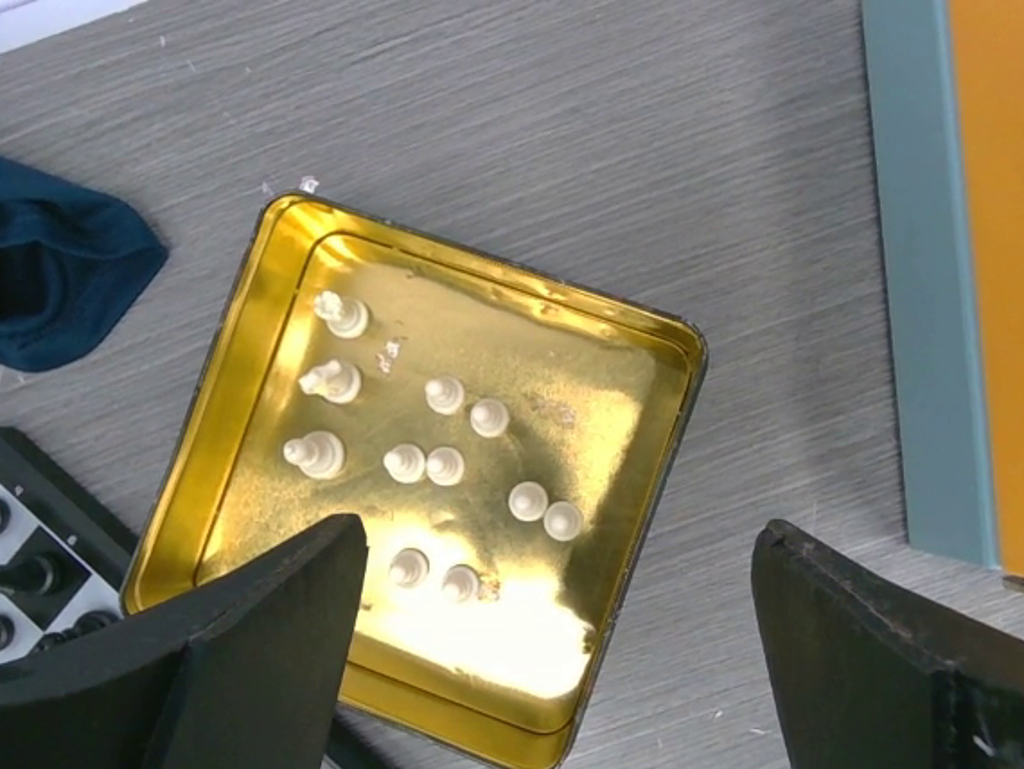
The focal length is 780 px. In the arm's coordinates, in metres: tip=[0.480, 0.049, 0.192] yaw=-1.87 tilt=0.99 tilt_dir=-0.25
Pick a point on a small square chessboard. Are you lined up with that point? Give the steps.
Small square chessboard: at (2, 561)
Spot straight below the gripper: (586, 531)
Error right in the image ≈ -0.241 m
Error up in the image ≈ -0.012 m
Image right, in the arm's axes = (cos(yaw), sin(yaw)) = (cos(-1.87), sin(-1.87)) = (-0.295, -0.956)
Image up, in the arm's axes = (-sin(yaw), cos(yaw)) = (0.956, -0.295)
Move = error right × image right + error up × image up = -0.241 × (-0.295, -0.956) + (-0.012) × (0.956, -0.295) = (0.060, 0.234) m
Goal = tip + move = (0.480, 0.049) + (0.060, 0.234) = (0.540, 0.283) m
Length of the move = √(0.060² + 0.234²) = 0.242 m
Lined up (within 0.02 m)? 0.242 ≥ 0.02, so no
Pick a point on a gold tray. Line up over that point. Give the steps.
Gold tray: at (473, 669)
Spot straight below the gripper: (586, 531)
Error right in the image ≈ -0.046 m
Error up in the image ≈ -0.056 m
Image right, in the arm's axes = (cos(yaw), sin(yaw)) = (cos(-1.87), sin(-1.87)) = (-0.295, -0.956)
Image up, in the arm's axes = (-sin(yaw), cos(yaw)) = (0.956, -0.295)
Move = error right × image right + error up × image up = -0.046 × (-0.295, -0.956) + (-0.056) × (0.956, -0.295) = (-0.040, 0.060) m
Goal = tip + move = (0.480, 0.049) + (-0.040, 0.060) = (0.440, 0.109) m
Length of the move = √((-0.040)² + 0.060²) = 0.072 m
Already lined up (within 0.02 m)? 0.072 ≥ 0.02, so no
